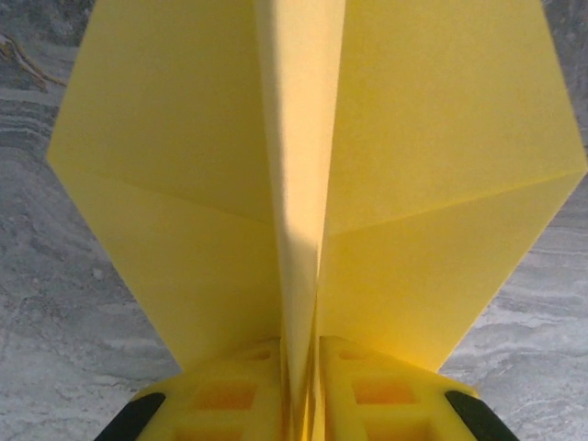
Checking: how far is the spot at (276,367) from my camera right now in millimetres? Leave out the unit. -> 72
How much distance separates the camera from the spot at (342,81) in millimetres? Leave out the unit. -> 68
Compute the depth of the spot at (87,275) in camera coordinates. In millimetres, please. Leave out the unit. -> 91
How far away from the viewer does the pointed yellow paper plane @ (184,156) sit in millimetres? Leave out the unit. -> 69
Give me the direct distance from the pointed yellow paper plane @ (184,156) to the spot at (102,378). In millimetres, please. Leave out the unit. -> 70
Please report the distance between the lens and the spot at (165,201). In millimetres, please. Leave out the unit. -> 70
